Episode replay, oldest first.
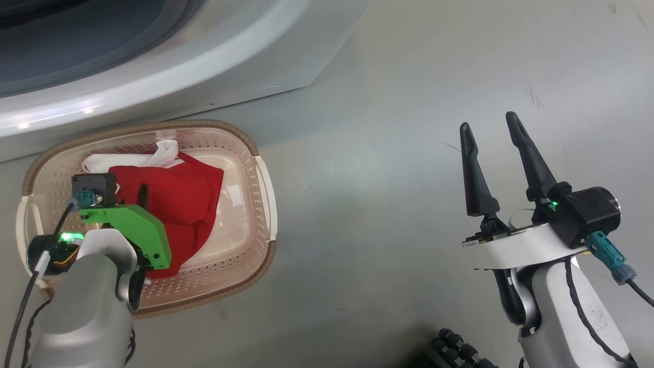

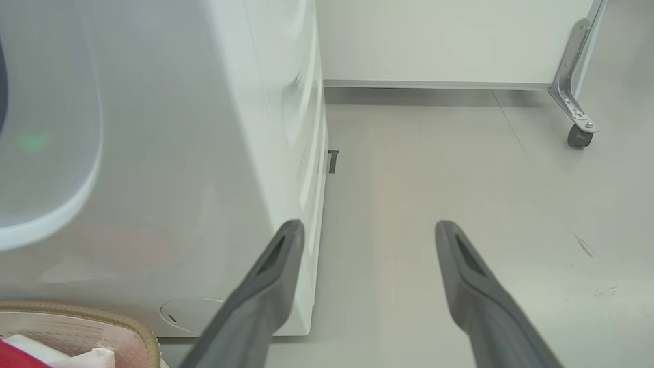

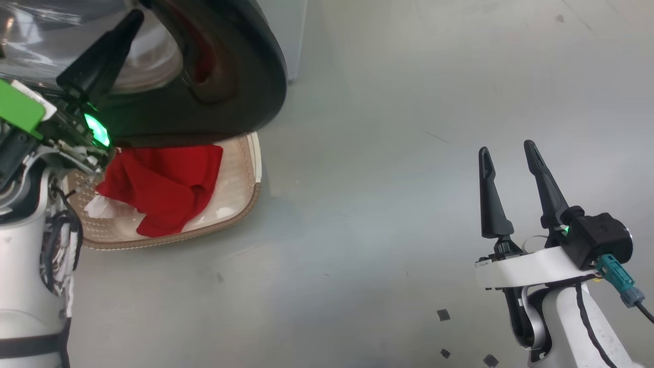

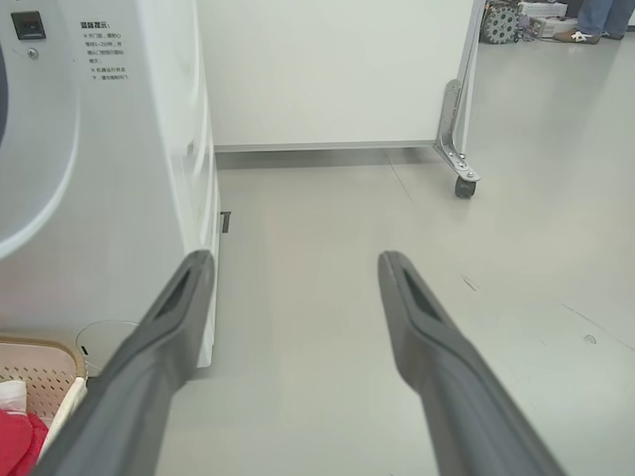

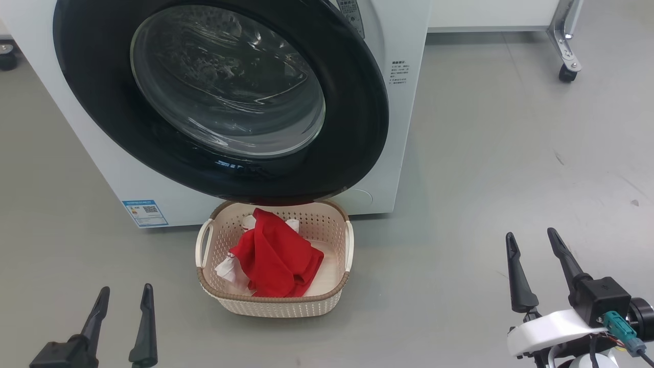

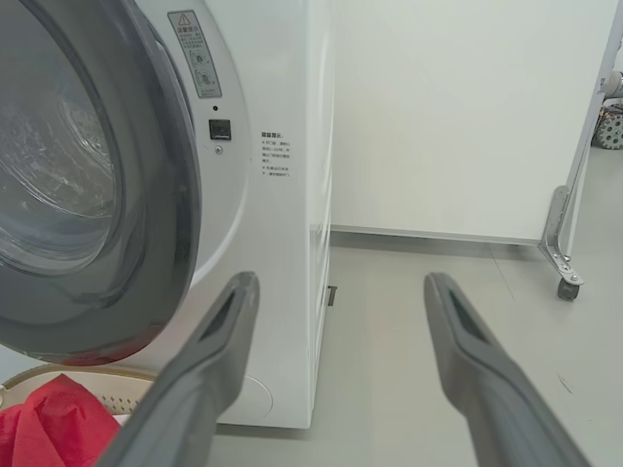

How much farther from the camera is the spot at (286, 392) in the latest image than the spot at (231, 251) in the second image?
10.3 in
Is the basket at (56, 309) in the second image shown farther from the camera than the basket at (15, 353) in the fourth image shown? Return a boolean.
False
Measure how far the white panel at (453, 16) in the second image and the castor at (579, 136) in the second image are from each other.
14.1 in
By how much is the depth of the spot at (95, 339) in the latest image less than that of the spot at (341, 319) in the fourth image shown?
9.3 in
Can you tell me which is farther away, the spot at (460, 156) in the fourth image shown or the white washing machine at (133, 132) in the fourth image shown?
The spot at (460, 156) in the fourth image shown
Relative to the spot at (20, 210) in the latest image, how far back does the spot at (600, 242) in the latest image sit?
26.1 in
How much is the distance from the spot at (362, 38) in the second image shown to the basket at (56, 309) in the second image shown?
26.1 in
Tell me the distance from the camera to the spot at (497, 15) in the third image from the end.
86.8 in
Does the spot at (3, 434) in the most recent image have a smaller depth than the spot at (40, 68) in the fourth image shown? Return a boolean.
False
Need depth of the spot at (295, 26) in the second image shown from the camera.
13.3 in
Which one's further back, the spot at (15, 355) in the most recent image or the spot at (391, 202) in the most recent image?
The spot at (391, 202) in the most recent image
